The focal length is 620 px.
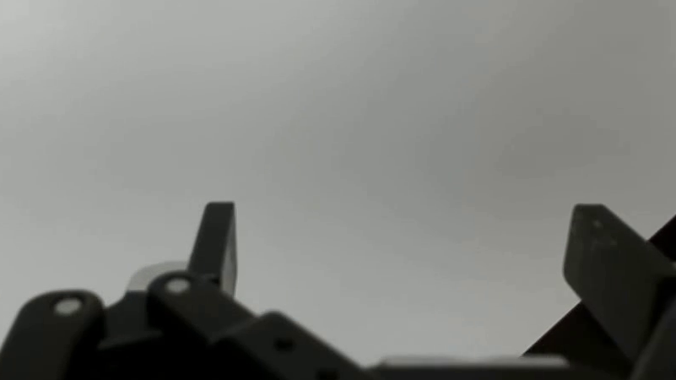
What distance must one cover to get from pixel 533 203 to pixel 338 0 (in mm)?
215

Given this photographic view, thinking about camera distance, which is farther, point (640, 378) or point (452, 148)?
point (452, 148)

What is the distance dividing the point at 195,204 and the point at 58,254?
0.421 feet

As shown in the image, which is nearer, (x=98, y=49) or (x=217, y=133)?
(x=98, y=49)

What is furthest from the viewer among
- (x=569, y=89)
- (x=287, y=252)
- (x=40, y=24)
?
(x=287, y=252)

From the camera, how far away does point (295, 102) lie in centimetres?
41.6

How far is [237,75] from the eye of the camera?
40.2cm

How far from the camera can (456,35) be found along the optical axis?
1.283 ft

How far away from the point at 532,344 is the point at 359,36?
0.33m

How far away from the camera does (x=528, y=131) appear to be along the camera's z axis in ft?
1.43

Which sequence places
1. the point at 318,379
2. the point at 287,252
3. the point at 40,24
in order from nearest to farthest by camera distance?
the point at 318,379 < the point at 40,24 < the point at 287,252

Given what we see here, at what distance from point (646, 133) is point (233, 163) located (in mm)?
286

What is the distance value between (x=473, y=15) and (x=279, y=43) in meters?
0.12

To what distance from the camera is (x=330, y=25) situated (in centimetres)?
38.4

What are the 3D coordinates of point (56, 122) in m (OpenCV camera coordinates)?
(-0.198, -0.047, 0.418)

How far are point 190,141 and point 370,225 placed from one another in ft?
0.50

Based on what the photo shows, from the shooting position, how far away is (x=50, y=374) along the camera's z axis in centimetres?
9.0

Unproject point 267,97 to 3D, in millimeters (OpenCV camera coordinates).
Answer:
(-48, -63, 412)

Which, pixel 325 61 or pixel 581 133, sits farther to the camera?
pixel 581 133

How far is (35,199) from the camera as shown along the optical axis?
45.8cm

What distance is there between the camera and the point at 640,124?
0.43 m

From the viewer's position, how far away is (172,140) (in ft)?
1.41

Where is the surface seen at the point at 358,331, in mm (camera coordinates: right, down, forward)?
(17, 123, 554)
